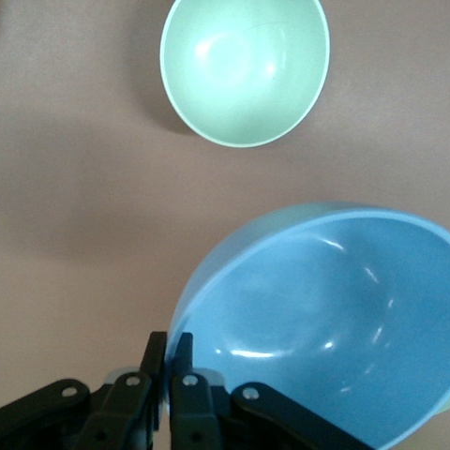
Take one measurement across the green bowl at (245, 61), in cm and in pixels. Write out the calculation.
Actual size ≈ 13.3 cm
Edges: (161, 73), (325, 73)
Size in pixels = 325 - 161 = 164 px
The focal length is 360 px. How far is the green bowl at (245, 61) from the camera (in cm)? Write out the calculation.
Distance from the camera = focal length × actual size / size in pixels = 360 × 13.3 / 164 = 29.2 cm
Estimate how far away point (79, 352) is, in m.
0.42
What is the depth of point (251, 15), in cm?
30.6
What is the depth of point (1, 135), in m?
0.33
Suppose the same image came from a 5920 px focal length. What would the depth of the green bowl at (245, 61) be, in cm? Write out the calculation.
Distance from the camera = focal length × actual size / size in pixels = 5920 × 13.3 / 164 = 480.1 cm
